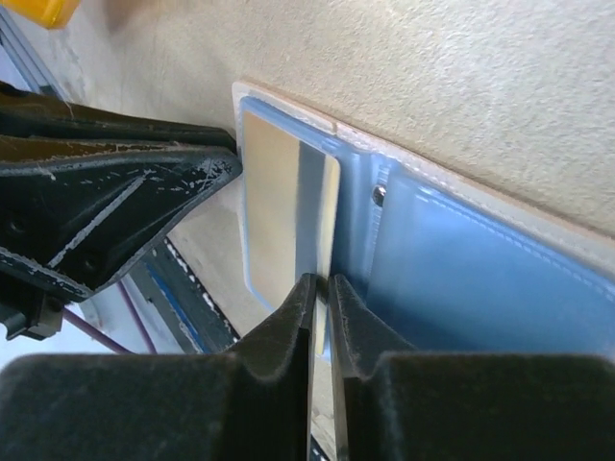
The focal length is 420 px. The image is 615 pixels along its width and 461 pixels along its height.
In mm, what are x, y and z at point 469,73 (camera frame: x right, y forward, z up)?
(36, 90, 35)

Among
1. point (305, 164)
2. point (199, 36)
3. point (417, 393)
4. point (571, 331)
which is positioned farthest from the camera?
point (199, 36)

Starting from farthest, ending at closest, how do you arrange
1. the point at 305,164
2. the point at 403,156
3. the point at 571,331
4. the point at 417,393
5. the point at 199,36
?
the point at 199,36, the point at 305,164, the point at 403,156, the point at 571,331, the point at 417,393

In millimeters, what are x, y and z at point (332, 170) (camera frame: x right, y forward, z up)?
(8, 131, 19)

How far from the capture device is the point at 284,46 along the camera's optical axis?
0.444 feet

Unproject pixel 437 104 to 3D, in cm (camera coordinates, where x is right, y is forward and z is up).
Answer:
(3.1, 9.9, 3.0)

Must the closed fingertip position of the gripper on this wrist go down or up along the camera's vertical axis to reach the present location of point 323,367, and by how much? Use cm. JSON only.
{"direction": "down", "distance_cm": 2.4}

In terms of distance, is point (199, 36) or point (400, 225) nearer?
point (400, 225)

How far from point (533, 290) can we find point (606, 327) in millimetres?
16

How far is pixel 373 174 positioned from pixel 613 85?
62 millimetres

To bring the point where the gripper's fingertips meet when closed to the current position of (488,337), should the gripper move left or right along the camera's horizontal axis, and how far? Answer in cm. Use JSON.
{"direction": "right", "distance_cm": 4.2}

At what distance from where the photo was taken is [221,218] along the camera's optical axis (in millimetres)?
223

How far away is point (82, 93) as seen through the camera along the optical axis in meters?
0.35

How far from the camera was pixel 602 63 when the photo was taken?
7.1cm

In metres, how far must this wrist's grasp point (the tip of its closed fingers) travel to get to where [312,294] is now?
0.03

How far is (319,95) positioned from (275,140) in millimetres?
27

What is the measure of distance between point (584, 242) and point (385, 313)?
67mm

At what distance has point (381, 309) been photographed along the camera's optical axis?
0.450 ft

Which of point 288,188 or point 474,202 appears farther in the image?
point 288,188

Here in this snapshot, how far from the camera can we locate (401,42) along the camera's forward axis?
0.10 meters

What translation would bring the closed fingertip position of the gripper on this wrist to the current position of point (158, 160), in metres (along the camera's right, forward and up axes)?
(-0.059, 0.003, 0.043)

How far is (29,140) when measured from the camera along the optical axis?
5.52 inches

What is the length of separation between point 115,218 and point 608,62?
0.523ft

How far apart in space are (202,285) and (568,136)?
249mm

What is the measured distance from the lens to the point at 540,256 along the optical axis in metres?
0.09

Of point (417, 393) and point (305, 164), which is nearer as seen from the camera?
point (417, 393)

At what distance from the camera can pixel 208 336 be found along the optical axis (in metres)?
0.31
